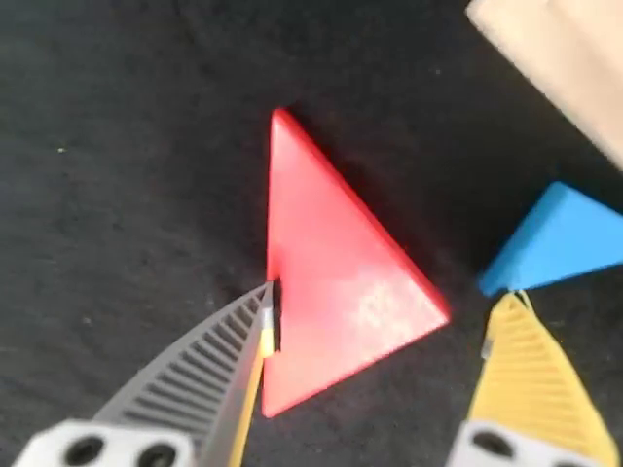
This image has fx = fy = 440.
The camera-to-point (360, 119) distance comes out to 9.9cm.
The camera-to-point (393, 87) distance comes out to 9.6cm.
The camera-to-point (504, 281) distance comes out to 11.1cm.
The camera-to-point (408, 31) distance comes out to 9.2cm.
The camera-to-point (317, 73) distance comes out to 9.4cm.
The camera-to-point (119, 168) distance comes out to 10.2cm.
